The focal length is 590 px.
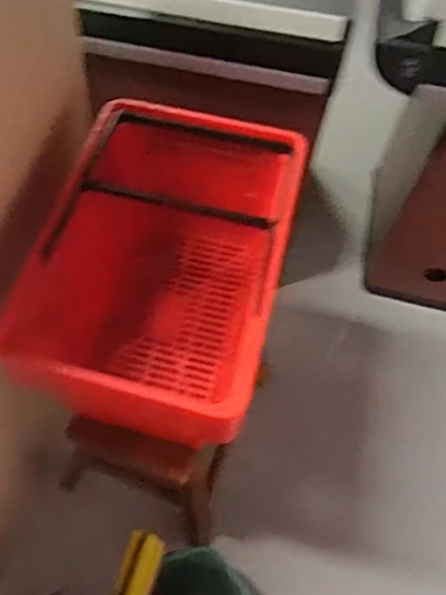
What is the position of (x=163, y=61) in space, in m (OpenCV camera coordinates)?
(-0.107, -0.420, 1.022)

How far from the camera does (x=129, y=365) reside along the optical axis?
98.2 centimetres

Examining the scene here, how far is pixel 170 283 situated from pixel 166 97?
344mm

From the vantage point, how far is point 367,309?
1.74m

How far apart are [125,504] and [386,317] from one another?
867mm

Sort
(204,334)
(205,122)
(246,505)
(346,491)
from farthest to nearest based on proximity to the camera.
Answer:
(346,491) > (246,505) > (204,334) > (205,122)

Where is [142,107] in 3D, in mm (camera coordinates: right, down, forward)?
(-130, -307, 928)

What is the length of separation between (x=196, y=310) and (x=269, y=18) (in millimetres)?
509

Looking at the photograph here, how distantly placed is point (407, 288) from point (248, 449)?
0.66 metres

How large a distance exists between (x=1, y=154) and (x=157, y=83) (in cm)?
31.5

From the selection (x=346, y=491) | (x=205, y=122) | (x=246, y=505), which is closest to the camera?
(x=205, y=122)

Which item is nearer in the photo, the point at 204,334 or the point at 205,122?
the point at 205,122

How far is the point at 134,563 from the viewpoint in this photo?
101.7 centimetres

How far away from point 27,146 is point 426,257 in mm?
1096

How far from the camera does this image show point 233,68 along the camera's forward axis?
3.411 ft

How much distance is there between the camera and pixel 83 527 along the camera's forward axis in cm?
143.6

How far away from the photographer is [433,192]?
144.1 cm

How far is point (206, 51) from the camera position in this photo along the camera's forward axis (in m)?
1.02

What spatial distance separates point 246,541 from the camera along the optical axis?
1398 mm

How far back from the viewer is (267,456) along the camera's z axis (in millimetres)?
1423

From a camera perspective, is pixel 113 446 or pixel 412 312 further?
pixel 412 312

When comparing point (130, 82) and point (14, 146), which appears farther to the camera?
point (130, 82)

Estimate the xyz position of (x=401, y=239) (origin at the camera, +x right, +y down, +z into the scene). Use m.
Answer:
(0.473, -0.155, 1.623)
